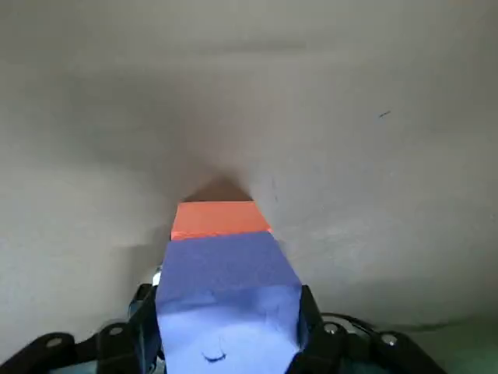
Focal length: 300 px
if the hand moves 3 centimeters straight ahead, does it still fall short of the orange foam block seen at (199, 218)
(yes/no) yes
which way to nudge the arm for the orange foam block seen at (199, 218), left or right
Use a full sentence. With the gripper as reference, the orange foam block seen at (199, 218) sits to the left.
